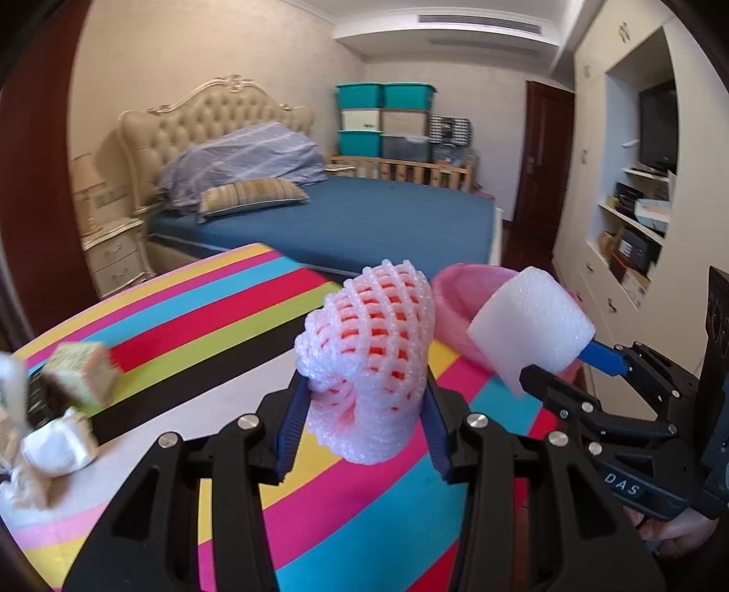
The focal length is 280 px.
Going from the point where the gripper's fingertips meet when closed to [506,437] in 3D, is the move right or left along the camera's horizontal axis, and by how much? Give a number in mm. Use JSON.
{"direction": "right", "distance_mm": 41}

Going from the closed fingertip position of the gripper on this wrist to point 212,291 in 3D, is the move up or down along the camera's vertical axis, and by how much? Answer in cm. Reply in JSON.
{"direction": "up", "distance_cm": 4.6}

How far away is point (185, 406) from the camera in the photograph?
0.21 m

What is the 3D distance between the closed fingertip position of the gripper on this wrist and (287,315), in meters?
0.23

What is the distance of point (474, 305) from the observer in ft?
1.54

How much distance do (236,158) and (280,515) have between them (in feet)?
5.92

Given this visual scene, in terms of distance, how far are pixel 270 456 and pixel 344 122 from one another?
11.806ft

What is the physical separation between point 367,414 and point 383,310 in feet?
0.14

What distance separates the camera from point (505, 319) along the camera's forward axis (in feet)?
0.53

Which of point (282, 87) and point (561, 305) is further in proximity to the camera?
point (282, 87)

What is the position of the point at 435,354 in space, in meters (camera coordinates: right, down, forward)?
(0.077, 0.061, 0.295)

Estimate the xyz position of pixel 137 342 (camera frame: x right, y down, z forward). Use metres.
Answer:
(-0.294, 0.057, 0.272)

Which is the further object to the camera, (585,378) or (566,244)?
(566,244)

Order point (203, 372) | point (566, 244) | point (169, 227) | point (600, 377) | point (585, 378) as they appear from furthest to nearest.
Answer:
point (566, 244), point (169, 227), point (585, 378), point (600, 377), point (203, 372)

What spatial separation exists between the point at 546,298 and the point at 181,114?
2.21m

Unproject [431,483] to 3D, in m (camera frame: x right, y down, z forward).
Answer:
(0.049, 0.137, 0.170)

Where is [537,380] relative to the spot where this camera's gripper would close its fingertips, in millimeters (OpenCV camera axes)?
(101, 13, 5)

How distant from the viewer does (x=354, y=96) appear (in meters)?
2.69

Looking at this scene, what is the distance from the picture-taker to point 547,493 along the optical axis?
1.87 inches

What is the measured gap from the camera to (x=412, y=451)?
0.20 meters

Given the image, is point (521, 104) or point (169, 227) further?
point (521, 104)

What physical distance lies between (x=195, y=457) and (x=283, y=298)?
12.72 inches

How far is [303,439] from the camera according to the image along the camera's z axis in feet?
0.66

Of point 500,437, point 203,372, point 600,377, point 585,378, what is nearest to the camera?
point 500,437

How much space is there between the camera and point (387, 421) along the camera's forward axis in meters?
0.10

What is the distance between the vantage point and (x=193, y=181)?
1269 mm

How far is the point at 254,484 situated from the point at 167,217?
5.782 feet
